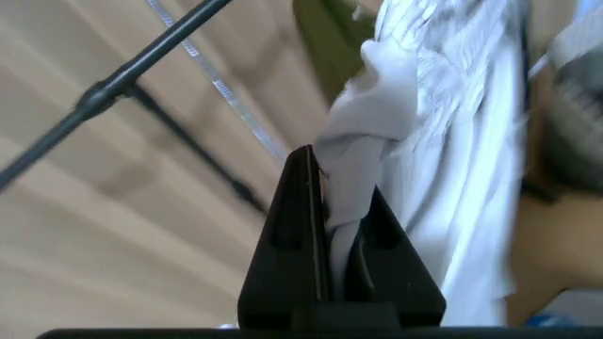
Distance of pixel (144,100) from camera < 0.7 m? yes
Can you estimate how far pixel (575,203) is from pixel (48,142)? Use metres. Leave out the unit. 1.448
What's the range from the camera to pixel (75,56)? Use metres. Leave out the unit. 0.532
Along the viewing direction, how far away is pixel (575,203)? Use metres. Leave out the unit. 1.037
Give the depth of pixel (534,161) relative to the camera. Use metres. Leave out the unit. 1.147
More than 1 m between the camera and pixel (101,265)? no
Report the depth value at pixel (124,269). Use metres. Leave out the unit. 0.815
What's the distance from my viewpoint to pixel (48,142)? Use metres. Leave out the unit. 0.412
